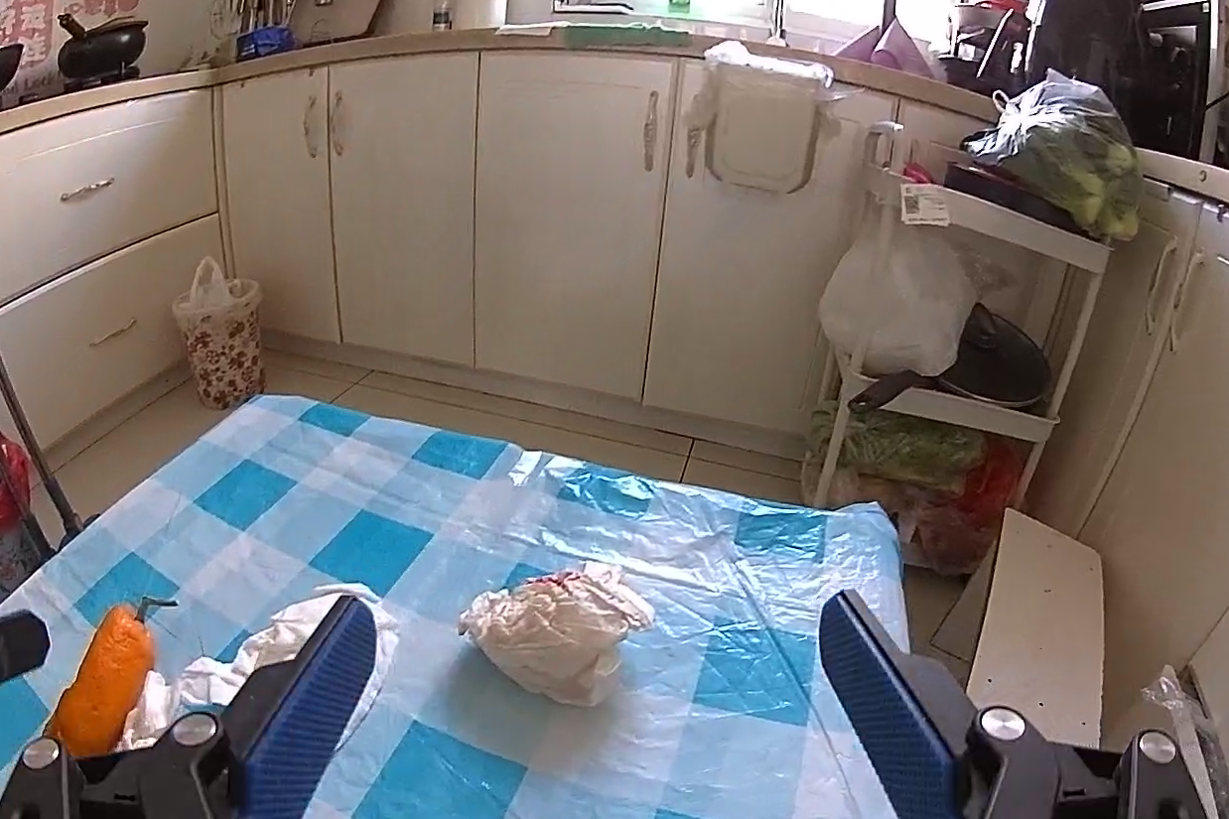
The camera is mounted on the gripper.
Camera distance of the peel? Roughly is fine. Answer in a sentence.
Its depth is about 0.20 meters.
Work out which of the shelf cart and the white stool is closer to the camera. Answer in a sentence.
The white stool is nearer the lens.
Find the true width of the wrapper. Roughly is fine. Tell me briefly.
Approximately 0.07 meters.
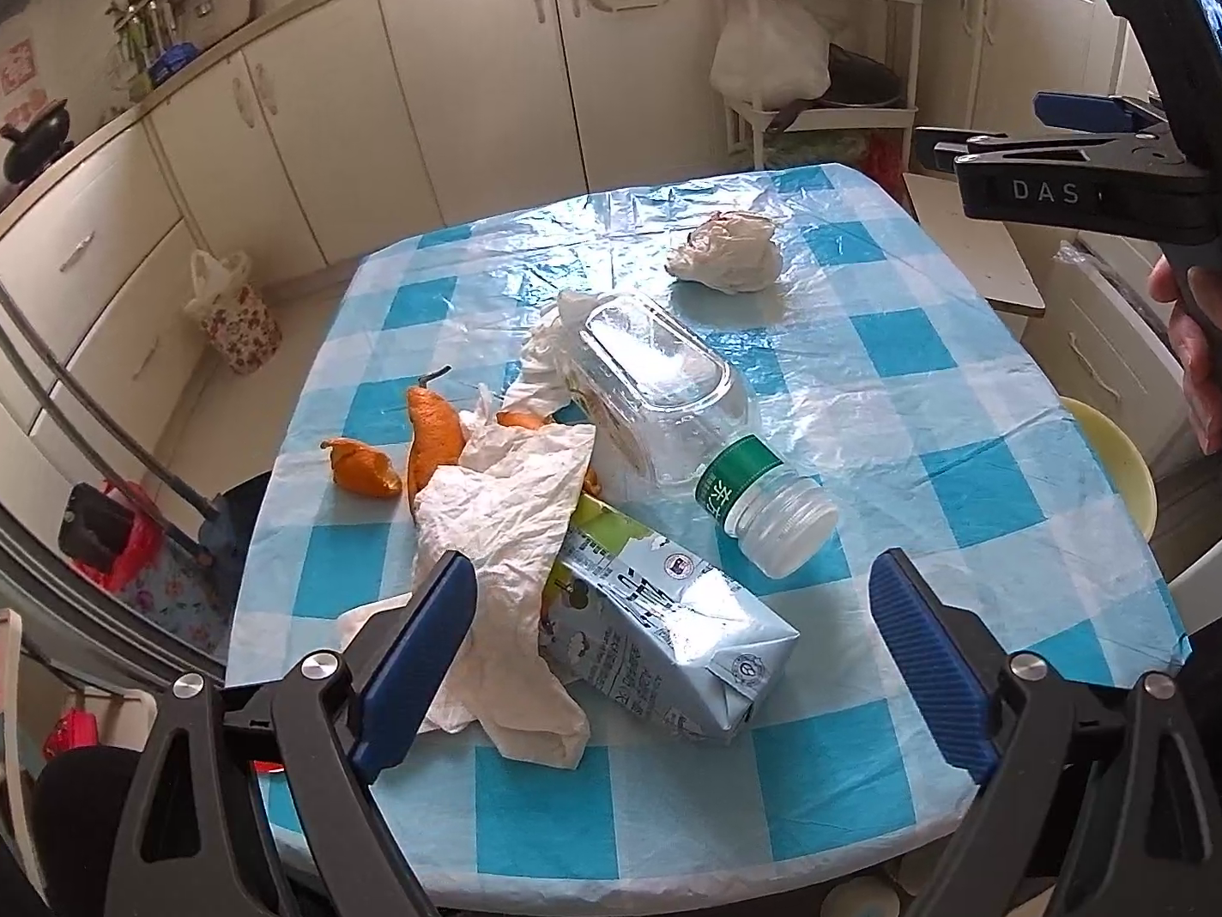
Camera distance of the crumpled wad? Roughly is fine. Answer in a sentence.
Its depth is about 0.33 meters.
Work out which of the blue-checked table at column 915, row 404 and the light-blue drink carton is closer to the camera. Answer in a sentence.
The light-blue drink carton is nearer the lens.
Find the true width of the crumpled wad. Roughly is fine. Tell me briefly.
Approximately 0.07 meters.
